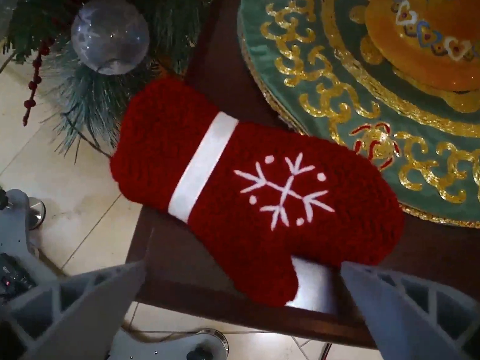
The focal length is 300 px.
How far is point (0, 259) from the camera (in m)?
0.679
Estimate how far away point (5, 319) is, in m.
0.061
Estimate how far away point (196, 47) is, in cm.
17.7
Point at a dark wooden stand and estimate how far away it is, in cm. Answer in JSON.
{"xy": [176, 275], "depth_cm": 13.2}
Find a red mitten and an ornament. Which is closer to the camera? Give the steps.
Red mitten: at (263, 195), depth ≈ 12.0 cm
Ornament: at (110, 37), depth ≈ 27.5 cm
Depths: 12.0 < 27.5
Closer to the camera: red mitten
